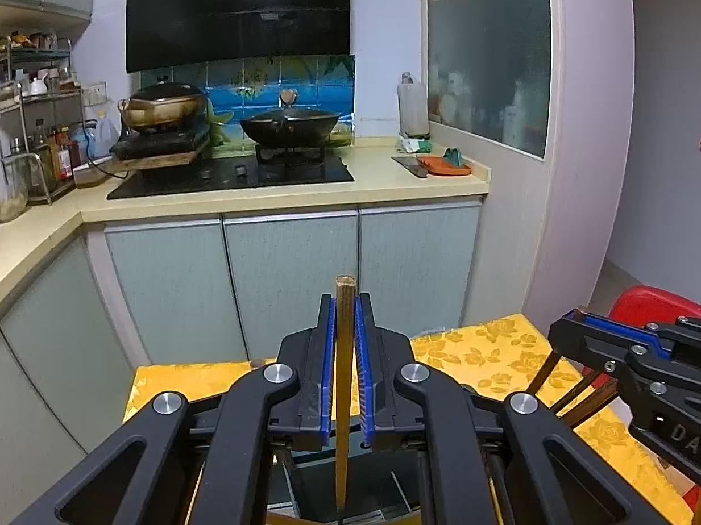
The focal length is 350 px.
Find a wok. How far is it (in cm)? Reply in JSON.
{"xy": [291, 123], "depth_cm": 95.0}
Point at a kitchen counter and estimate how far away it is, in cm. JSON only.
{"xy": [284, 196], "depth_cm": 88.9}
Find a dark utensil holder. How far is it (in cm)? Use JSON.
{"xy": [369, 497], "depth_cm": 23.0}
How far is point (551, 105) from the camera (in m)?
0.66
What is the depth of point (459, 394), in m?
0.07
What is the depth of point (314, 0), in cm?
107.8
